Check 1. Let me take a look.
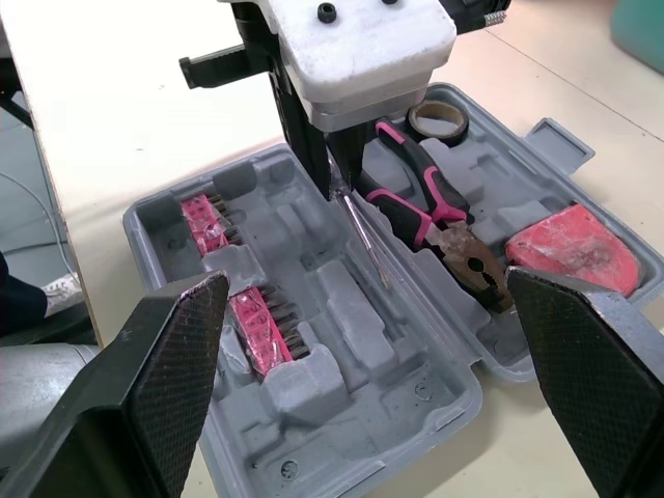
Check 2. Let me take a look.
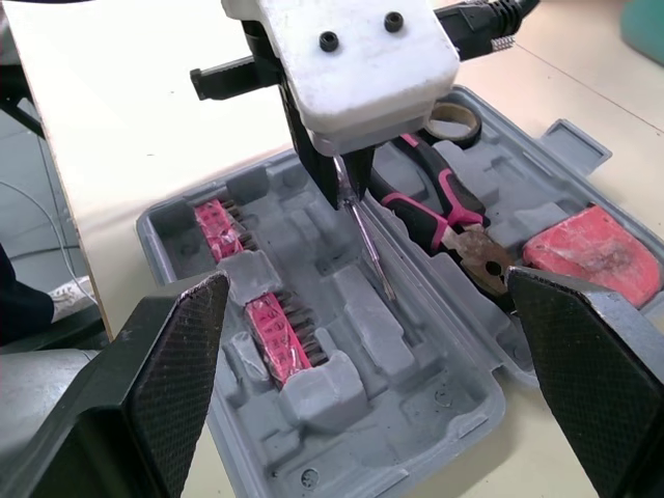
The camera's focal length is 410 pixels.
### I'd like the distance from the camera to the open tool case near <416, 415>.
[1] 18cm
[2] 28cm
1

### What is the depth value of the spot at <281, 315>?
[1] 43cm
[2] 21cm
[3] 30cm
2

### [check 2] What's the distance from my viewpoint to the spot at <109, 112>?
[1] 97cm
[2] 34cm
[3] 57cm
2

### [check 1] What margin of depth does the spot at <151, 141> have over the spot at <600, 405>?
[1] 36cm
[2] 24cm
2

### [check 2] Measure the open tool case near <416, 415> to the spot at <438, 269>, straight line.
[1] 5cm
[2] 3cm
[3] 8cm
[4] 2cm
3

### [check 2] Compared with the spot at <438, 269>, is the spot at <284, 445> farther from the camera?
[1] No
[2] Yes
1

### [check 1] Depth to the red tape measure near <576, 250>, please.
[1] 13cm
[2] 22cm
2

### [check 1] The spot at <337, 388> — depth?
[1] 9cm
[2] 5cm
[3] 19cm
3

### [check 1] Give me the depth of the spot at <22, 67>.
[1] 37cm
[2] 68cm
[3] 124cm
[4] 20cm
1

